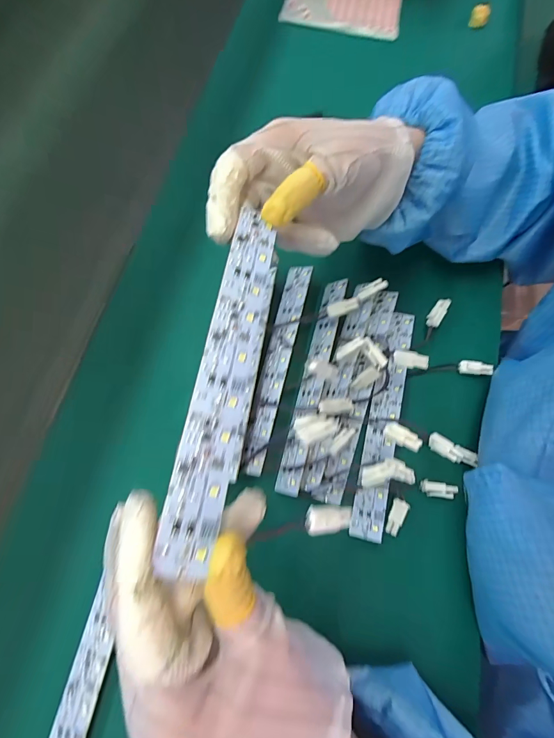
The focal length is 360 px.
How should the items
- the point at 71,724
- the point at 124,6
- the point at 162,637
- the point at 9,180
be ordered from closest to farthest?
the point at 162,637 → the point at 71,724 → the point at 9,180 → the point at 124,6

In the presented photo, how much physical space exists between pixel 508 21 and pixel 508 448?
0.575 m

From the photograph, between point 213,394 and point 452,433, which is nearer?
point 213,394

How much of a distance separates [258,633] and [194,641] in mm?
25

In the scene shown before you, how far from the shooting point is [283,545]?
0.975ft

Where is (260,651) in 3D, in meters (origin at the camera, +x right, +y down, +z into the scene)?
(-0.006, 0.111, 0.142)

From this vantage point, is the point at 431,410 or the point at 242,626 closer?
the point at 242,626

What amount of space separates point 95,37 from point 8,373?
0.471m

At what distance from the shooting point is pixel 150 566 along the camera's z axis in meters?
0.134

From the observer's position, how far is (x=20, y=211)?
43.5 cm

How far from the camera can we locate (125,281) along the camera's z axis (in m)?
0.402

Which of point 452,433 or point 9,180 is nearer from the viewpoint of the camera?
point 452,433

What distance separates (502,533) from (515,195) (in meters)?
0.271

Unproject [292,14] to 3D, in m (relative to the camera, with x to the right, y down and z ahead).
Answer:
(0.020, -0.464, 0.477)

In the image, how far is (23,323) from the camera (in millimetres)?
491

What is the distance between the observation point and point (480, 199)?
0.281 m

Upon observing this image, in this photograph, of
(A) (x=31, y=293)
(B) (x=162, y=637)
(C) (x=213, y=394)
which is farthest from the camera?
(A) (x=31, y=293)

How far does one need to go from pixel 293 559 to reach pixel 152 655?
0.184 metres

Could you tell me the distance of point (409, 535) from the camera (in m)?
0.299

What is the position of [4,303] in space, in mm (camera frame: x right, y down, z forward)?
(-357, -86, 477)

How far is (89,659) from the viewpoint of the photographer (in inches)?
9.68

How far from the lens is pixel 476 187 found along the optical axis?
0.899 feet

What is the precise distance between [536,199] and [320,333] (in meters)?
0.203
